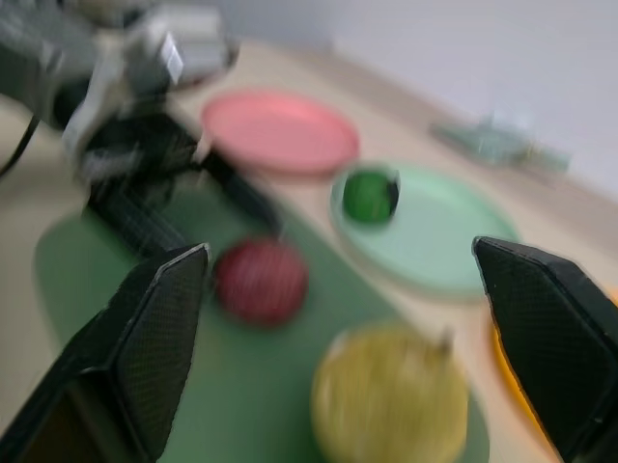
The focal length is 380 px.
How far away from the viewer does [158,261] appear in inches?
3.11

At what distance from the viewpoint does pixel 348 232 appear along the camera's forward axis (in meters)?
0.34

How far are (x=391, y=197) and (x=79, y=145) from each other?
0.822 ft

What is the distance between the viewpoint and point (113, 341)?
58 mm

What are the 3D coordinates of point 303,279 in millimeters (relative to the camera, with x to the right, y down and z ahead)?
(-1, 31, 248)

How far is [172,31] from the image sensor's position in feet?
0.57

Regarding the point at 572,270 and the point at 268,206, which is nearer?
the point at 572,270

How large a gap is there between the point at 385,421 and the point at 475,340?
155 millimetres

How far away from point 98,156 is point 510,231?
1.163 feet

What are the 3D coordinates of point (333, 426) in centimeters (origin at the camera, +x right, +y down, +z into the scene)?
(1.3, 8.7, 16.9)

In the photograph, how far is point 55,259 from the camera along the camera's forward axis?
0.830ft

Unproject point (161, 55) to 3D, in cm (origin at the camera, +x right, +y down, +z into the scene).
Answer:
(-6.5, -8.1, 17.3)

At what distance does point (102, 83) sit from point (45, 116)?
0.06 meters

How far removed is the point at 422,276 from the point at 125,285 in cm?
28.6

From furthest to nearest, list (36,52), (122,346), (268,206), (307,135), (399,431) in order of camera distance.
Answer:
1. (307,135)
2. (268,206)
3. (36,52)
4. (399,431)
5. (122,346)

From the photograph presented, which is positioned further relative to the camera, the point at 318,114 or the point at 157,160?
the point at 318,114

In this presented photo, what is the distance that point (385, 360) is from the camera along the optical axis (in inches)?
6.33

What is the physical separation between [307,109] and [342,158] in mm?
115

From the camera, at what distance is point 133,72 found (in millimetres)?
189

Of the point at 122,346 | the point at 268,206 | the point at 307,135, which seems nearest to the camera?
the point at 122,346

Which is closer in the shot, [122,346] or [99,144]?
[122,346]

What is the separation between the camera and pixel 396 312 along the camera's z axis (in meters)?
0.29

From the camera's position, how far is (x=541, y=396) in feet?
0.24
